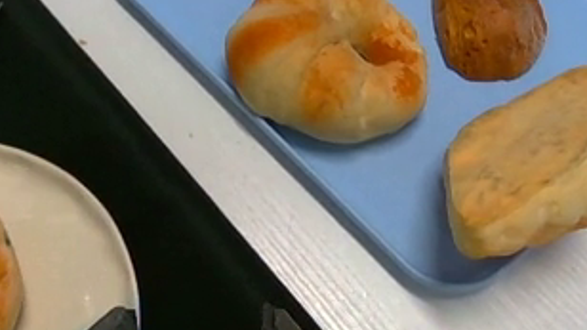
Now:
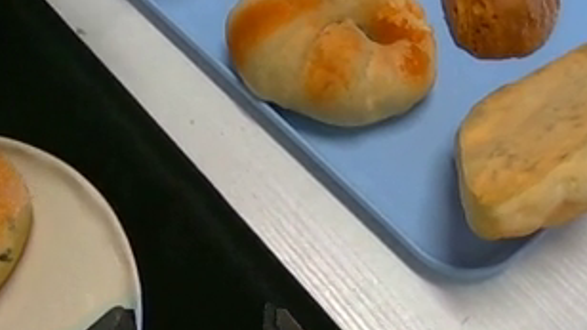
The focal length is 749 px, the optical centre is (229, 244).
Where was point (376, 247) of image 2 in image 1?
[366, 260]
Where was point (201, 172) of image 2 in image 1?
[198, 185]
